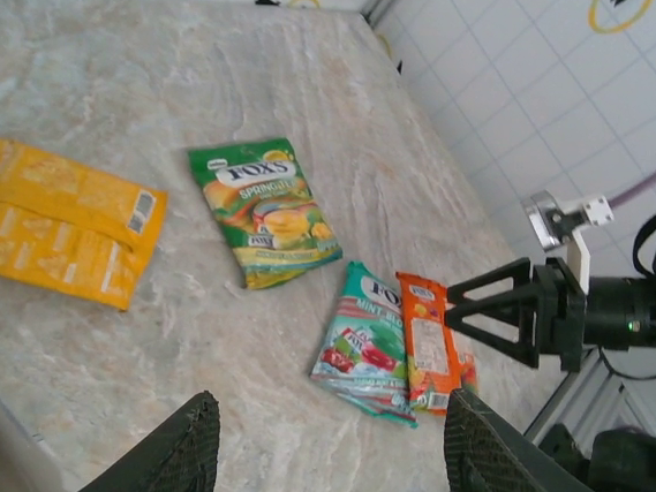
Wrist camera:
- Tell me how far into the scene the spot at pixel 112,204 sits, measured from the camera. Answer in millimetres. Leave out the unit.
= 400
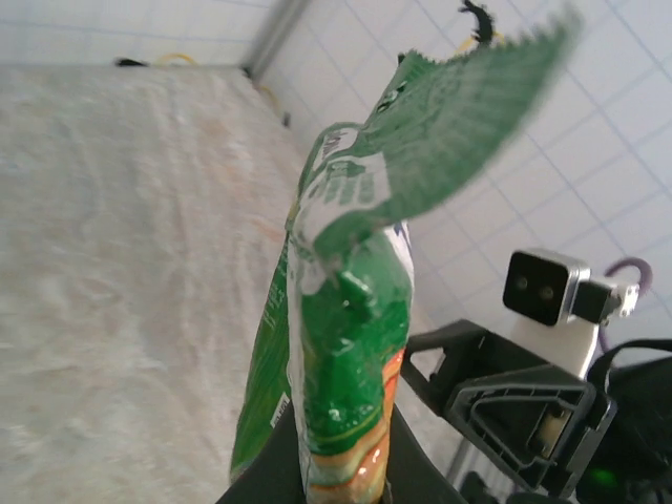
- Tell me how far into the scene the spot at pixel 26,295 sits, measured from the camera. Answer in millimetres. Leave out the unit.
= 358
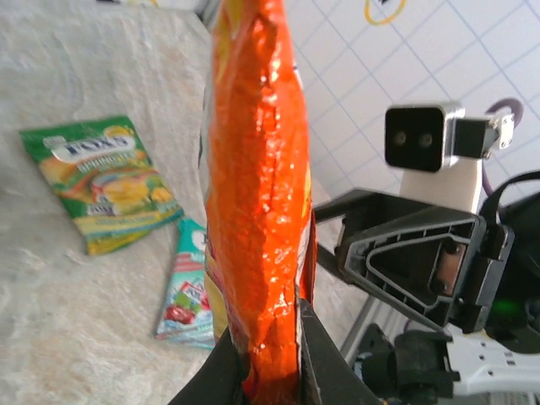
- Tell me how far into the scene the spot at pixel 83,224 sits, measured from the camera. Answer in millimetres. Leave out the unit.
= 352
